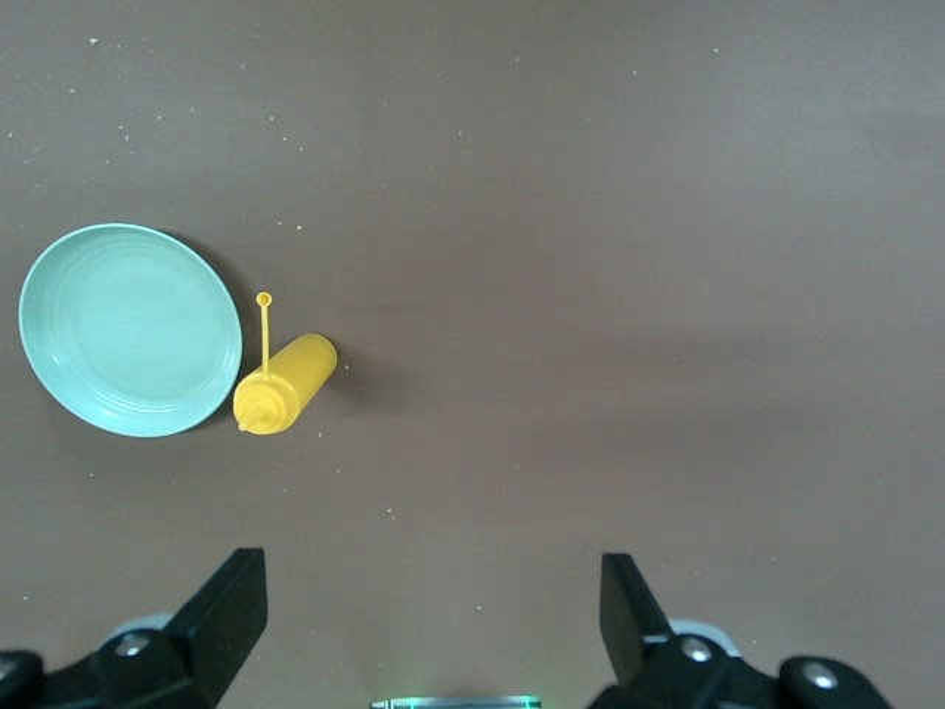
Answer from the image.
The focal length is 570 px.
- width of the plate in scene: 19.8 cm.
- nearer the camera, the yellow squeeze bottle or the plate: The yellow squeeze bottle.
